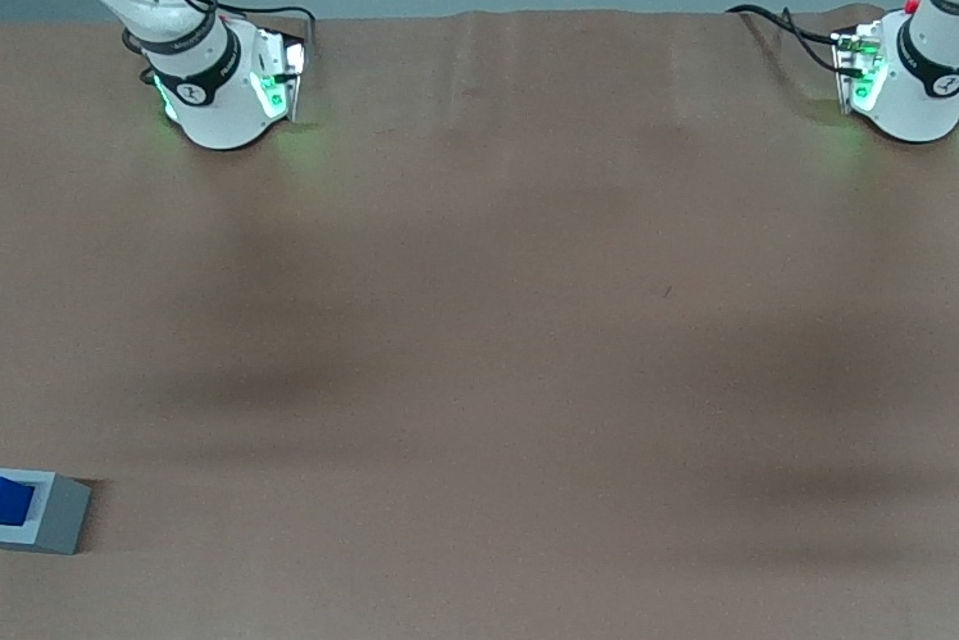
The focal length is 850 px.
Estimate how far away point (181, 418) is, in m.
1.146
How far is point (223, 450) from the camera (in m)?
1.129
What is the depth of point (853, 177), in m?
1.259
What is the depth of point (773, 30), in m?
1.352
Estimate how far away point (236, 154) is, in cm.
129.3
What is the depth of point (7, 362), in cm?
117.8
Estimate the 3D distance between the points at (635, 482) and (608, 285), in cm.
29.1
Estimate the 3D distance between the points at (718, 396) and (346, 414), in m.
0.502
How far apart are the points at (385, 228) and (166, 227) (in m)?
0.327
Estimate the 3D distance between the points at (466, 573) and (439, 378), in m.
0.270
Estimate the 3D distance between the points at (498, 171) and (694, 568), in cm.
64.5
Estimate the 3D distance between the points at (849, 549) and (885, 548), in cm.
4.5
